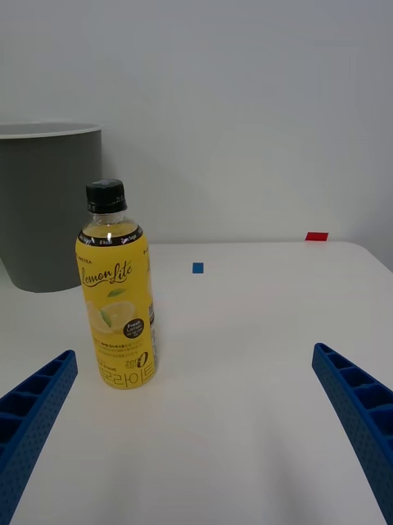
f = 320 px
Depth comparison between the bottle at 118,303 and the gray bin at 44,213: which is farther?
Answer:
The gray bin.
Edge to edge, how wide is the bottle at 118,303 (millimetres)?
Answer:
60 millimetres.
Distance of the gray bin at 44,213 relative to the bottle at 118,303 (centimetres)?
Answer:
23 centimetres.
